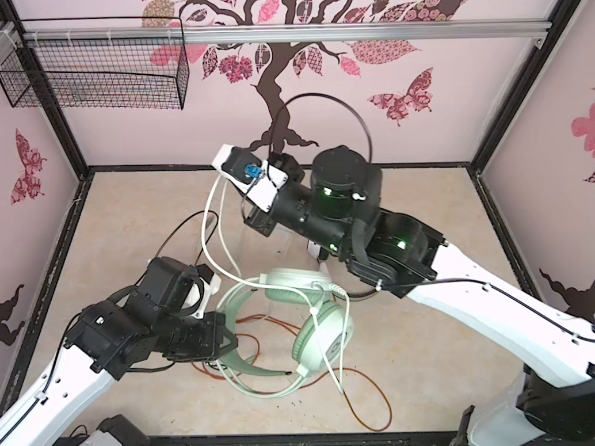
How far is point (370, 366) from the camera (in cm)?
87.8
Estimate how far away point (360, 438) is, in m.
0.787
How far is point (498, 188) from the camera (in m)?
1.214
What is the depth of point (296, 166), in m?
0.533
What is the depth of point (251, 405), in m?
0.824
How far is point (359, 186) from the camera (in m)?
0.404
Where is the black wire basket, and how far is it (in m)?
(88, 63), 0.962 m
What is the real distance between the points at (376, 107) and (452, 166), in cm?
32.5
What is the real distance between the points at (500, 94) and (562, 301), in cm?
54.2
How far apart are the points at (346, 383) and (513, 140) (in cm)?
80.1
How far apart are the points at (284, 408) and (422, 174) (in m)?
0.743
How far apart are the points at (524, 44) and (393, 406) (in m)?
0.883
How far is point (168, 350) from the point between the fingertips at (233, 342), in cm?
15.4
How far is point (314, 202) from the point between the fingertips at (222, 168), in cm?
18.1
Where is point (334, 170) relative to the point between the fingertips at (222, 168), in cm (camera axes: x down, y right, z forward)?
1.6, 12.8, -15.9
